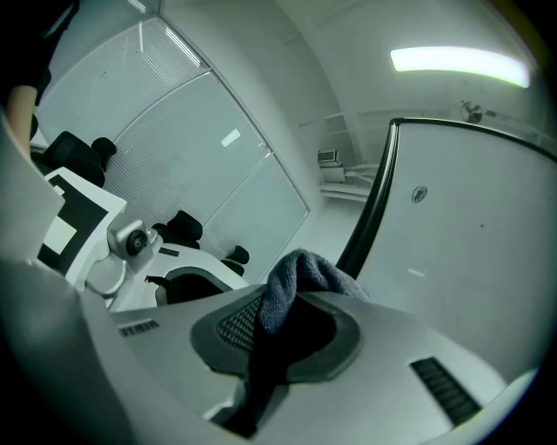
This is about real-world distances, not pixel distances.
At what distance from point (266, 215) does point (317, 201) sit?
3.328 feet

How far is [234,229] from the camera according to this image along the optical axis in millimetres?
1402

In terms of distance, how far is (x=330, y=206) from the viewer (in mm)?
2287

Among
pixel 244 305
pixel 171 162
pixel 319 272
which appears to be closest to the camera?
pixel 244 305

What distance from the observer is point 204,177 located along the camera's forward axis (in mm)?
1094

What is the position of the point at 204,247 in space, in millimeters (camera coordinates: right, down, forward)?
(-752, 266, 1236)

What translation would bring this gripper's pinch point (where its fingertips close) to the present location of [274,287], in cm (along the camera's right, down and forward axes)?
(0.4, -0.9, -2.4)

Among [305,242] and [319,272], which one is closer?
[319,272]

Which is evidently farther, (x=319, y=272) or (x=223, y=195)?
(x=223, y=195)

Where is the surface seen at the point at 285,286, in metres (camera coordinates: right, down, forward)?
(0.004, 0.043, 0.082)

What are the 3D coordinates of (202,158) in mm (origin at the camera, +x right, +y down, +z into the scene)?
(-691, -572, 1035)

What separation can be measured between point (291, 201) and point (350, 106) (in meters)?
1.653

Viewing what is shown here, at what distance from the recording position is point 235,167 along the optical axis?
1247mm

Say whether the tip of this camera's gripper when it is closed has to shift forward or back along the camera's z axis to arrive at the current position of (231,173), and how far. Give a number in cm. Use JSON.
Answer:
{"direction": "forward", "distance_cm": 113.0}

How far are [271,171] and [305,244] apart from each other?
52.17 inches

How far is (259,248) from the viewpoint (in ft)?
5.504

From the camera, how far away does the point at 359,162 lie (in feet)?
6.442

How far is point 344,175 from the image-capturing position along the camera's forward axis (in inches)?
74.20

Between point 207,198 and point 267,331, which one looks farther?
point 207,198

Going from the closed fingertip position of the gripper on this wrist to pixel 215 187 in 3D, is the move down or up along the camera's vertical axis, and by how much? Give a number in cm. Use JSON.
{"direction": "up", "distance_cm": 38.2}

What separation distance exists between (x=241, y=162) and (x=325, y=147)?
143.0cm

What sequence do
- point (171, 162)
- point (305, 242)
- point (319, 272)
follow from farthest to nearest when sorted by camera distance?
point (305, 242) → point (171, 162) → point (319, 272)

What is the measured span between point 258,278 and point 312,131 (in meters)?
2.305

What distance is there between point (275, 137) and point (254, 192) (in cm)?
72.1

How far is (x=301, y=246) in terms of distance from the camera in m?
2.199

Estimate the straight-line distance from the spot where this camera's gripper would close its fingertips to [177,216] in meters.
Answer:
1.148

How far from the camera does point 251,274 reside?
168.4cm
